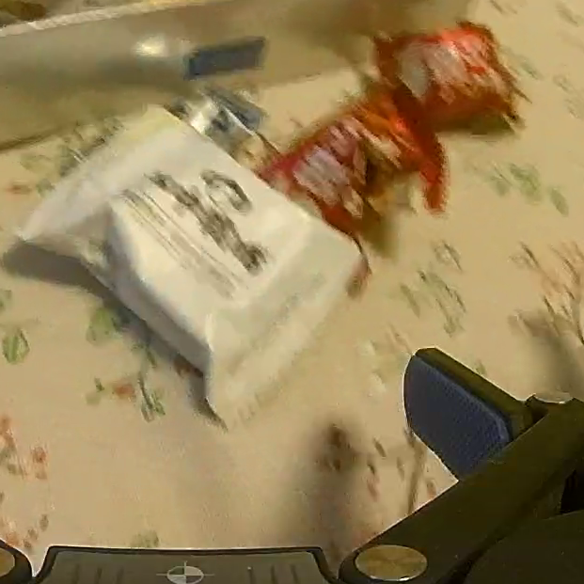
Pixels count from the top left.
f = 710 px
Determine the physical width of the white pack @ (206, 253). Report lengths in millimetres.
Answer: 51 mm
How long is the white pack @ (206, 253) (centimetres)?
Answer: 8.1 cm
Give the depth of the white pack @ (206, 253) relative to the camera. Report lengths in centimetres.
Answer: 18.2 cm
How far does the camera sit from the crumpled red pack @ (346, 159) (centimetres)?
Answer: 20.0 cm
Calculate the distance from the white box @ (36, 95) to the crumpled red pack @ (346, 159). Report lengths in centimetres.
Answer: 10.0 cm
